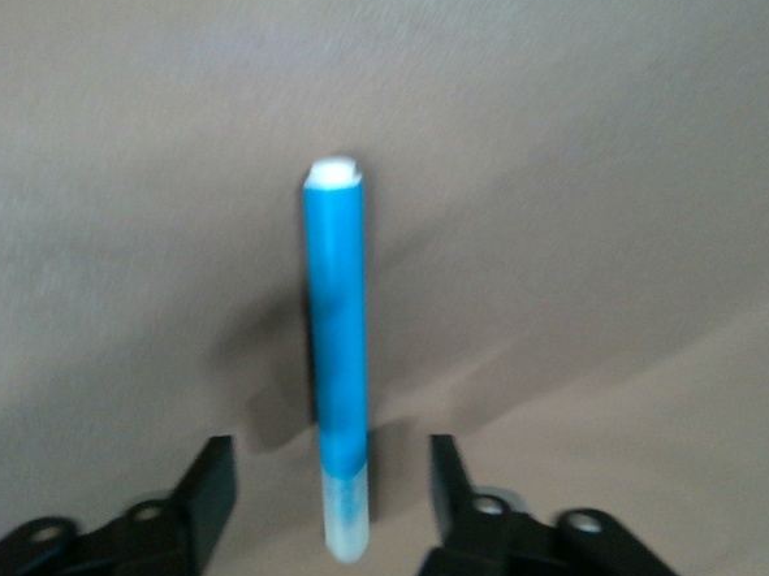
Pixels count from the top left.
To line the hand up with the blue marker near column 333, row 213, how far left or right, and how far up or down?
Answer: 2 mm right and 79 mm up
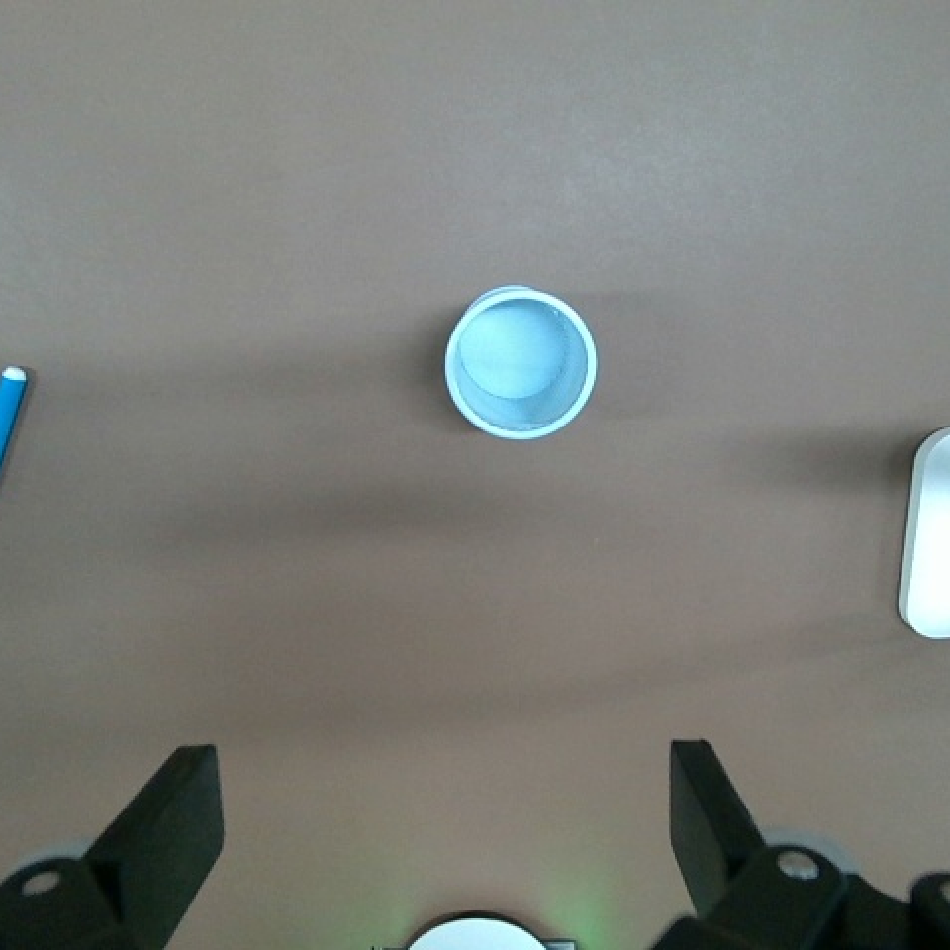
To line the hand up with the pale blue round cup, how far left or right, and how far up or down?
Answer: 32 mm right and 98 mm up
